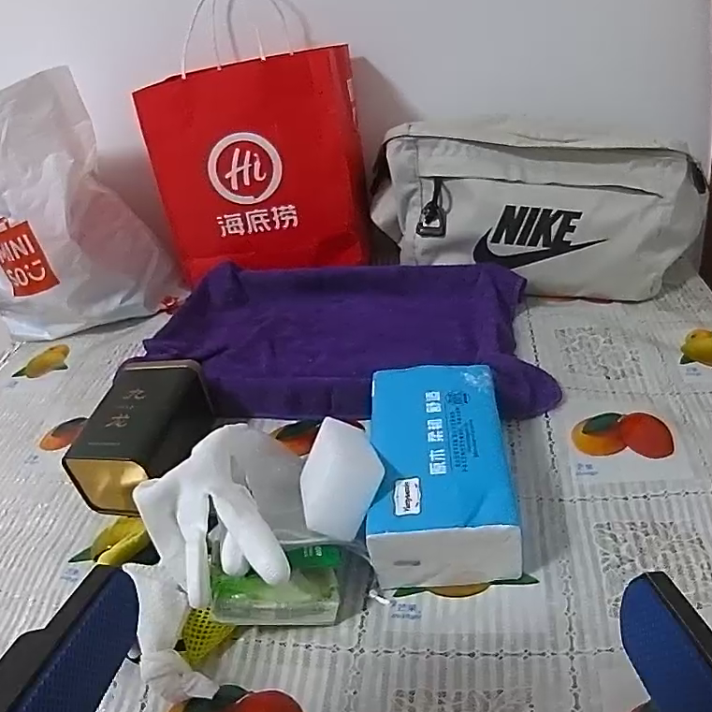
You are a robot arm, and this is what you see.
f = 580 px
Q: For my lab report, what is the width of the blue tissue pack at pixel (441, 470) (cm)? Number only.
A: 7.8
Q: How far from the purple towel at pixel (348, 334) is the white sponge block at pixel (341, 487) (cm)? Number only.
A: 27.5
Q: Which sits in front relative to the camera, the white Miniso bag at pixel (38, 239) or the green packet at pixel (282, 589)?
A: green packet
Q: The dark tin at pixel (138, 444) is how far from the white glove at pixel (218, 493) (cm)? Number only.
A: 10.6
